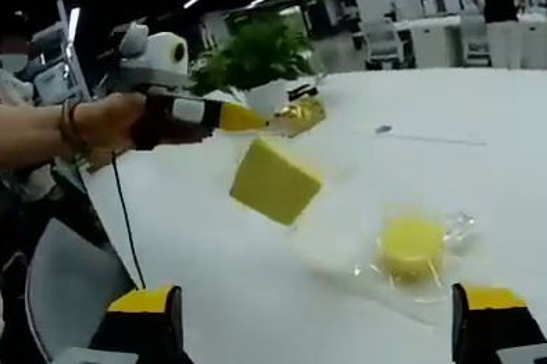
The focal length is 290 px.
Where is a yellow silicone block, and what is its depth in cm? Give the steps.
Location: (272, 185)
Edges: (240, 162), (306, 206)
Size in pixels = √((306 − 240)² + (206 − 162)²) = 79 px
True size ≈ 8.4 cm
Distance = focal length × true size ÷ size in pixels = 290 × 8.4 ÷ 79 = 30.8 cm
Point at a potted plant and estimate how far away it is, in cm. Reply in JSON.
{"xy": [263, 54], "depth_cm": 86.7}
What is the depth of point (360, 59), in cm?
511.0
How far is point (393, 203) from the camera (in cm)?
44.1
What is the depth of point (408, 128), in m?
0.659
